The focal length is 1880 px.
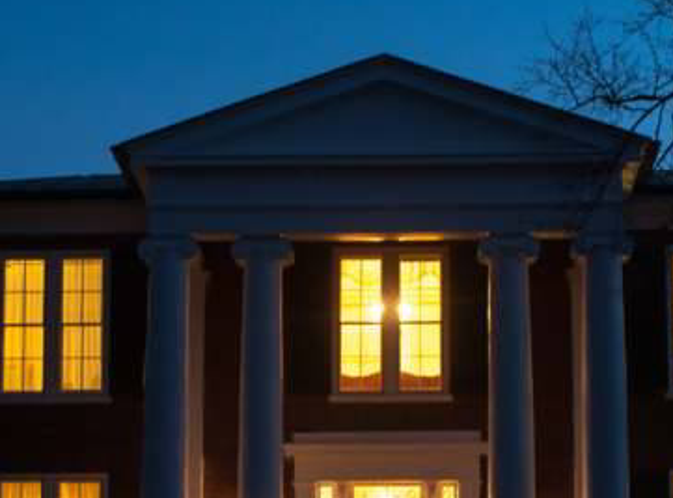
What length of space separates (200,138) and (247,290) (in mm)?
2196

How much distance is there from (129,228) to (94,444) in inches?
130

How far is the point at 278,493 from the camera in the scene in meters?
25.7

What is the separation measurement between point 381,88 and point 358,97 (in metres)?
0.34

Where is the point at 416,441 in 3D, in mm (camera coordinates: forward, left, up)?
(27686, -1187, -2844)

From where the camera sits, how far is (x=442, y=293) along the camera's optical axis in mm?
28119

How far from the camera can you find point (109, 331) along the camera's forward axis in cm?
2812

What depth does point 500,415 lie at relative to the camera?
2564cm

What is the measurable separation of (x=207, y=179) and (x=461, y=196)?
3.55m

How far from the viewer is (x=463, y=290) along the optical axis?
28005 millimetres

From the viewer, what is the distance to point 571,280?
91.5ft

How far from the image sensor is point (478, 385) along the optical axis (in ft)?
91.5

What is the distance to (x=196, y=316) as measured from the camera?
1104 inches

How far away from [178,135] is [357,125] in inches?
98.2

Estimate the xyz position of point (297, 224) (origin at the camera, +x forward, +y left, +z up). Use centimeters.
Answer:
(2636, 55, 34)

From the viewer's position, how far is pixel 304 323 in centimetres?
2827

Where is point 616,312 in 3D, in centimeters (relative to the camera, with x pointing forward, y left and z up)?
(2585, -387, -87)

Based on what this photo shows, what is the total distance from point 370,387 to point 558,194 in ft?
14.6
